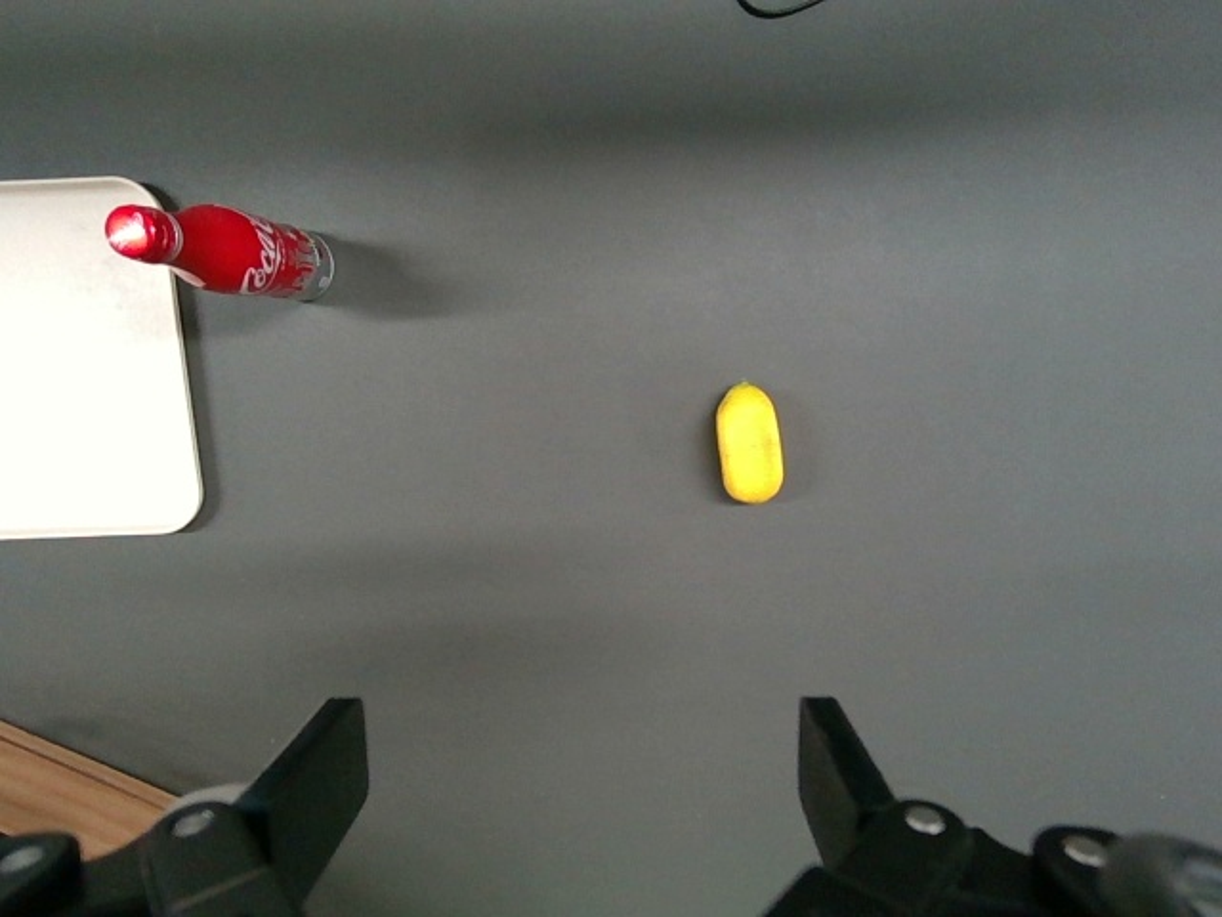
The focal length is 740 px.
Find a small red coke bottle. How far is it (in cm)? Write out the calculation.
Position in the image: (222, 249)
Opposite edges: (207, 290), (230, 209)
Apparent size = √((230 − 207)² + (290 − 209)²) = 84 px
Physical size ≈ 4.8 cm
Distance from the camera = focal length × physical size / apparent size = 740 × 4.8 / 84 = 42.3 cm
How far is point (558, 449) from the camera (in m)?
0.56
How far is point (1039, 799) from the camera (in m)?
0.61
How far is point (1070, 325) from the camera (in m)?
0.55
